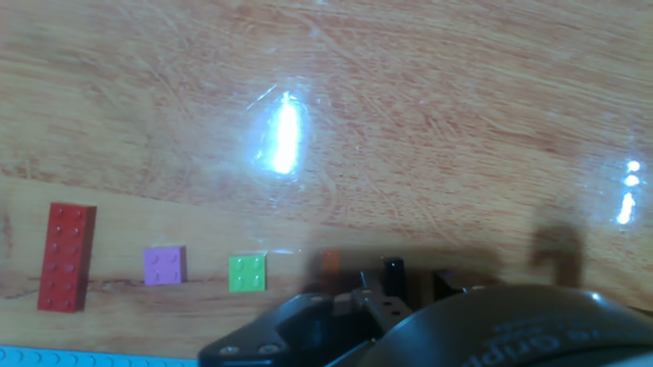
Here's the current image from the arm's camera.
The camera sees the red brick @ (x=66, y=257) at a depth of 21cm.
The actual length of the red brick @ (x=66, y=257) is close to 5cm.
